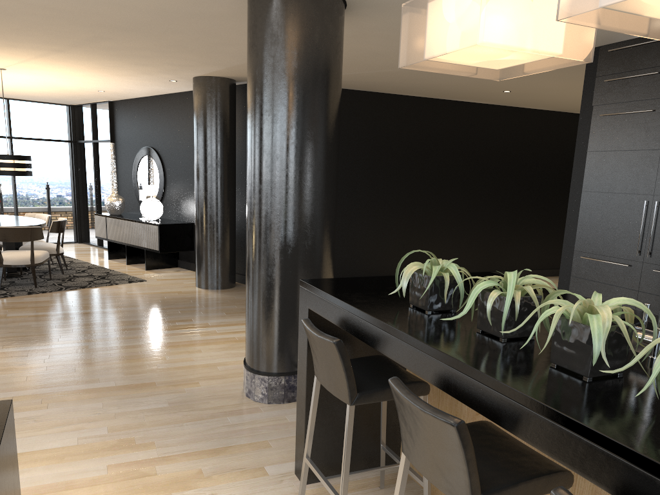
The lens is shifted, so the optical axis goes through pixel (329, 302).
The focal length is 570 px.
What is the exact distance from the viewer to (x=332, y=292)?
2.54 meters

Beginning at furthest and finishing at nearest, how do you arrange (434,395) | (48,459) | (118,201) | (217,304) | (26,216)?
(118,201) > (26,216) > (217,304) > (48,459) > (434,395)

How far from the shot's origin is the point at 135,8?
4221 mm

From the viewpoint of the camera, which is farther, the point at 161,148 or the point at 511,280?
the point at 161,148

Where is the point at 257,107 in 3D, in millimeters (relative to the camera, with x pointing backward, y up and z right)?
(-3611, 1236, -460)

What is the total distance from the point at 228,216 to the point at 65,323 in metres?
2.62

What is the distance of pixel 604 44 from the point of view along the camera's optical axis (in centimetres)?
475

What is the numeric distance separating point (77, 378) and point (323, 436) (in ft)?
7.66

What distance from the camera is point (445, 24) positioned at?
6.97 feet

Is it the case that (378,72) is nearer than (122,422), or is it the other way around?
(122,422)

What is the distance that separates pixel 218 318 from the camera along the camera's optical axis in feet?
20.4

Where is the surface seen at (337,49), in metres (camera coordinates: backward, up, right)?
(-3.80, 1.69, 0.05)

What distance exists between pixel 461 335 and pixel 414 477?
96cm

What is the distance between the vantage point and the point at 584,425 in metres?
1.25

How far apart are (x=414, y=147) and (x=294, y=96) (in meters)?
5.07

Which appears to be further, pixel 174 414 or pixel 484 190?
pixel 484 190

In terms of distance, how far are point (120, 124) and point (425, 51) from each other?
916cm

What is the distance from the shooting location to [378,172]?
8192mm

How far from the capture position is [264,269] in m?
3.80

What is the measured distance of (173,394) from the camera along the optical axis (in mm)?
4089

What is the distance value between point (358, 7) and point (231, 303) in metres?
3.91

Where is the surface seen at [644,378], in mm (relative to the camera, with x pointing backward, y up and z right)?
(-1574, -210, 869)

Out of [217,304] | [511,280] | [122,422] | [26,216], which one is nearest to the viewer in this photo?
[511,280]
